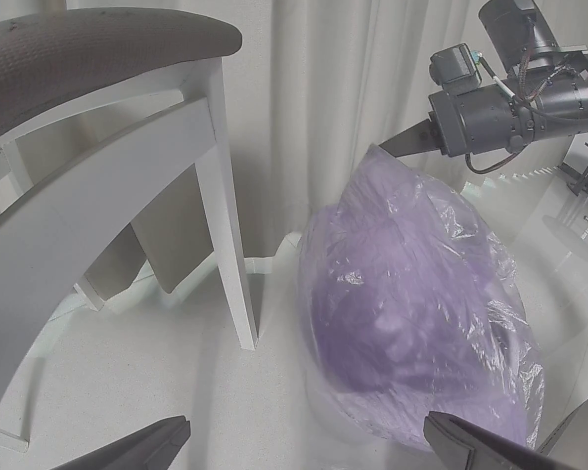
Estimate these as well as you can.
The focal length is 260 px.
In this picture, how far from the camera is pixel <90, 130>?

It's about 283 millimetres away.

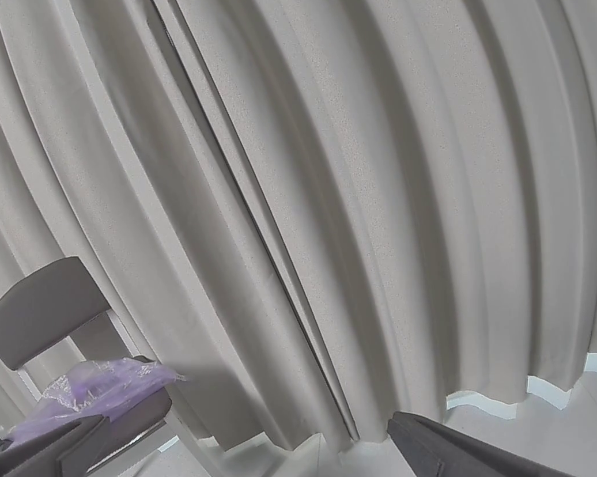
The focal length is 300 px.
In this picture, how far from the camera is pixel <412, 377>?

It's about 659 millimetres away.

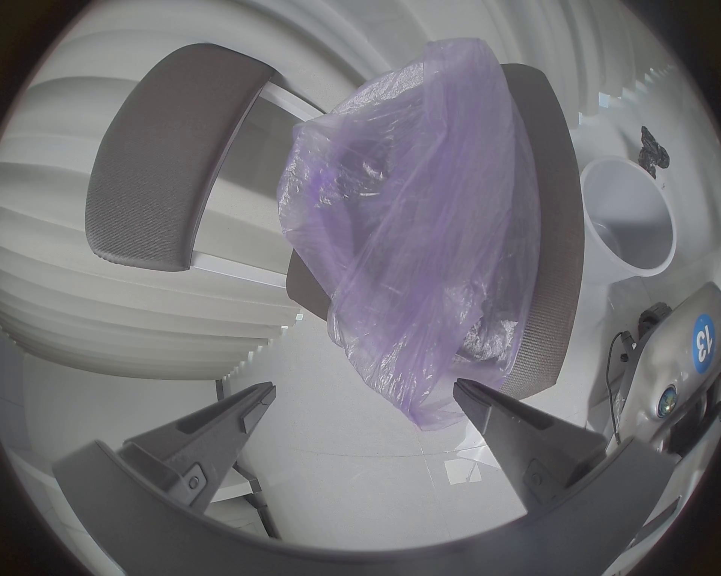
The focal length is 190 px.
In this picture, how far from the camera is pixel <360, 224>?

It's about 177 millimetres away.

